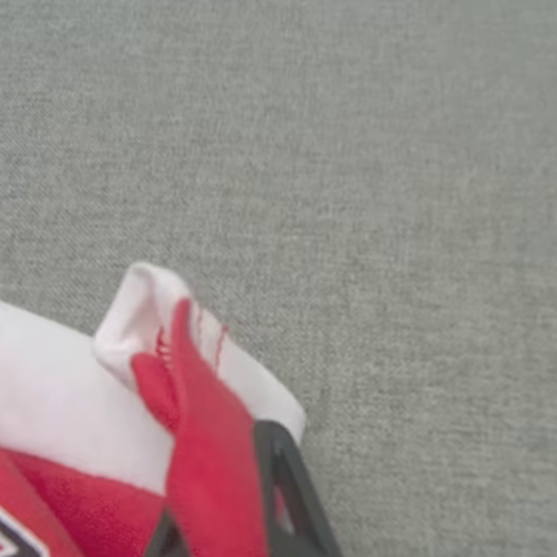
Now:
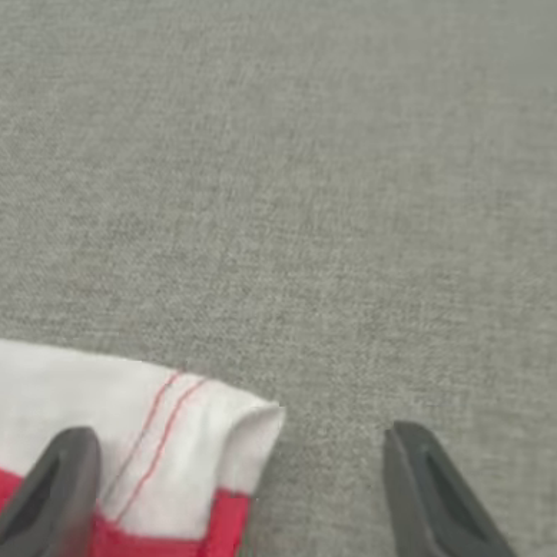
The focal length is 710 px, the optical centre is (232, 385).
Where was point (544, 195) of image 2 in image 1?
[229, 304]
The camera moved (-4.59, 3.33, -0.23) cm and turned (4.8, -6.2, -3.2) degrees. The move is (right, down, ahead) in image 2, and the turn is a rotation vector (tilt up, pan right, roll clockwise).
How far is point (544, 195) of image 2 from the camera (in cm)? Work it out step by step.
Same point in image 1: (229, 304)
Lens distortion: small
Without the rotation = (229, 304) rotated by (-4.8, 6.2, 3.2) degrees = (309, 366)
Disparity in x = 309 - 544 = -235 px
Pixels from centre = 309 - 232 = 77 px
Depth = (focal length * move right - pixels from centre * move ahead) / disparity = (710 * (-4.59) - 77 * (-0.23)) / (-235) = (-3258.9 - (-17.71)) / (-235) = -3241.19 / (-235) = 13.8 cm
